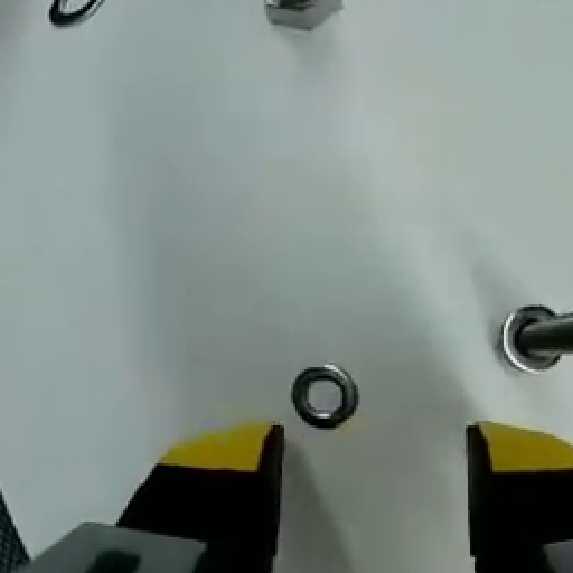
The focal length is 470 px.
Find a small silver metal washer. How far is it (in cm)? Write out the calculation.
Pixel: (323, 397)
Endpoints: (294, 404), (356, 390)
Apparent size = √((356 − 294)² + (404 − 390)²) = 64 px
Real size ≈ 1.9 cm
Distance from the camera = focal length × real size / apparent size = 470 × 1.9 / 64 = 14.0 cm
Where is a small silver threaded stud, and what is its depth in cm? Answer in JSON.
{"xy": [569, 336], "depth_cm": 9.6}
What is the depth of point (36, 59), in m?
0.184
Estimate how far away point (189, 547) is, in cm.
6.2
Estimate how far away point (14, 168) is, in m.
0.166
